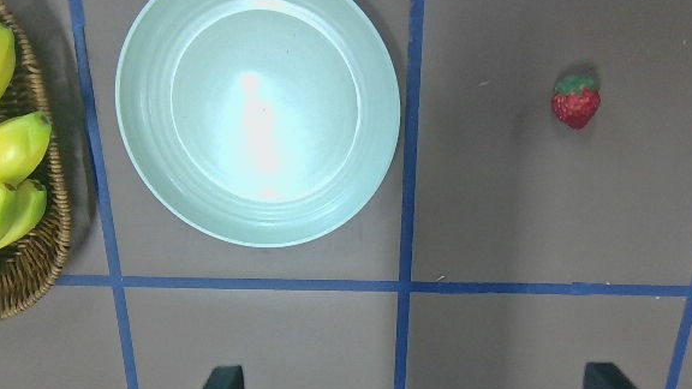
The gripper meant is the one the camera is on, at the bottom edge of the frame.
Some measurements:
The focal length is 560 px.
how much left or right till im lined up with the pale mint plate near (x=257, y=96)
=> Roughly 10.0 cm to the left for the pale mint plate.
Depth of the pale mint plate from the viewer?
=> That's 40.6 cm.
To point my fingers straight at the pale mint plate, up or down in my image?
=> It's up.
